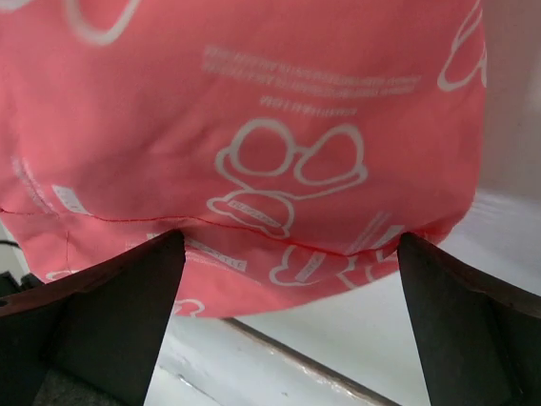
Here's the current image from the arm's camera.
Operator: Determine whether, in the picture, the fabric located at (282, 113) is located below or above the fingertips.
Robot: The fabric located at (282, 113) appears above the fingertips in the picture.
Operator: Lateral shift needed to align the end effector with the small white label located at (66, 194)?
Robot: Something like 0.077m to the left.
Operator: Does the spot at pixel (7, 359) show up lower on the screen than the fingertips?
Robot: Yes.
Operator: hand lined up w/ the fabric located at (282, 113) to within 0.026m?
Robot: no
